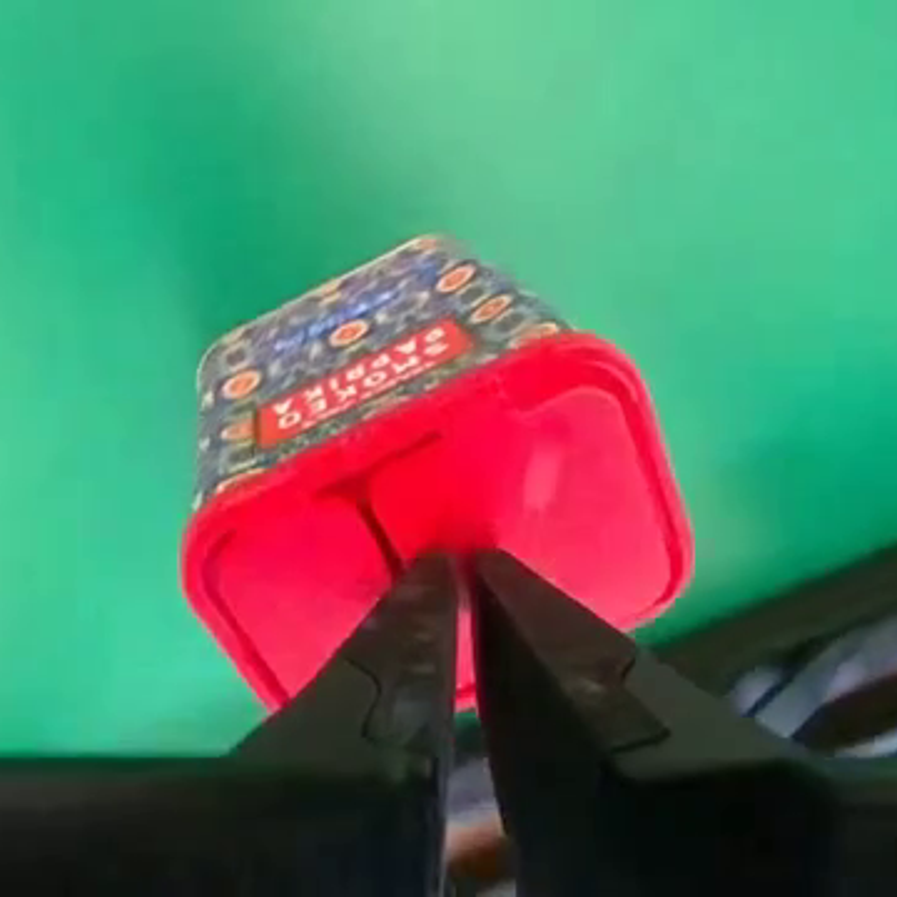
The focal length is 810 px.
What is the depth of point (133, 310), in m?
0.17
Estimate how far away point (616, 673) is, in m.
0.07
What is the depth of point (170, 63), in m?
0.15
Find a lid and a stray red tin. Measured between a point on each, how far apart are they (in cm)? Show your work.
Lid: pixel (509, 462), depth ≈ 10.4 cm
Stray red tin: pixel (432, 424), depth ≈ 10.1 cm
Difference in the image plane ≈ 1.1 cm
Depth difference = 10.4 - 10.1 = 0.3 cm
Straight-line distance = √(difference in the image plane² + depth difference²) = √(1.1² + 0.3²) = 1.1 cm
